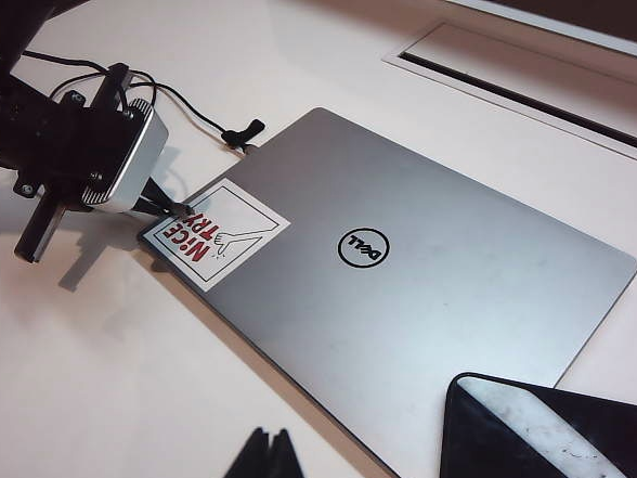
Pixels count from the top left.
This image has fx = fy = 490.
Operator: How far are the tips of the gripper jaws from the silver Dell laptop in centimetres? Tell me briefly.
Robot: Estimated at 28.1 cm.
